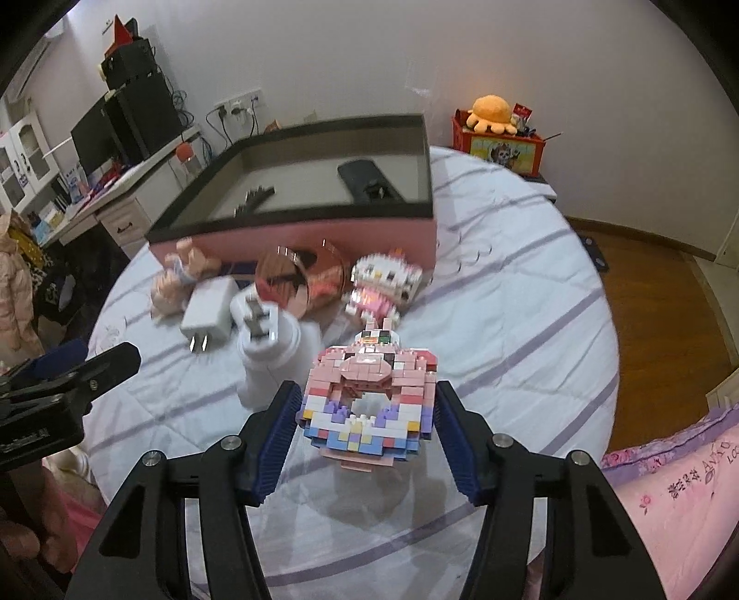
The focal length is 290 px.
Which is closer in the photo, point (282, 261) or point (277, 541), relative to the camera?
point (277, 541)

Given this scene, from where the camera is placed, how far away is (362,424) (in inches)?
3.72

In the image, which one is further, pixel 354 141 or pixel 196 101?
pixel 196 101

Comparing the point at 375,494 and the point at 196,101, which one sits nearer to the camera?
the point at 375,494

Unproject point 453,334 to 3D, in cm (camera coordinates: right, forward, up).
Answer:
(5.7, 17.7, -1.2)

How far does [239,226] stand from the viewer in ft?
0.672

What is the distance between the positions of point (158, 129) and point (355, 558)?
1.414 meters

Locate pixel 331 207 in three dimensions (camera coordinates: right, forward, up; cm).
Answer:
(-2.2, 18.4, 7.5)

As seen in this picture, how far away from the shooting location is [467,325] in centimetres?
17.9

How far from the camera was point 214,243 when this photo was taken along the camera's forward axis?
22.2cm

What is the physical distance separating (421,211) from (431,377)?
0.118m

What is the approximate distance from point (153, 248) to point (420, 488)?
0.319 meters

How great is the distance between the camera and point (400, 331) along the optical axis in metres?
0.184

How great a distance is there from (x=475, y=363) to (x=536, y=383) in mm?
42

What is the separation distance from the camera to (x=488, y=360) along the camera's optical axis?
16.2 cm

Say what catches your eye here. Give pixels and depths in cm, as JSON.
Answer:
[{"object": "pink brick model", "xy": [370, 401], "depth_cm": 15.9}]

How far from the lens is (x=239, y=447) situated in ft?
0.234

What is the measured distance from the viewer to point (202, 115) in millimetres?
929
